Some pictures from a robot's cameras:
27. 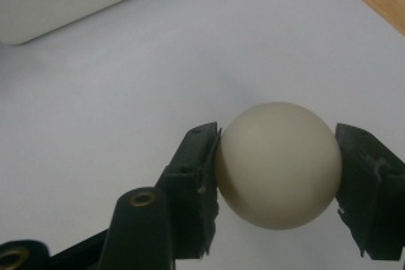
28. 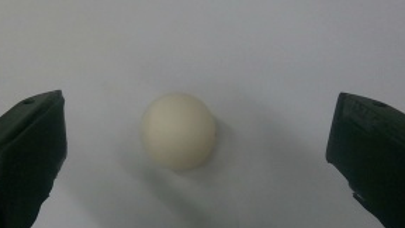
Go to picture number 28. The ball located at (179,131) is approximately 1.5 inches in width.
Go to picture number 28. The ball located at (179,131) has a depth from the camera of 5.9 inches.
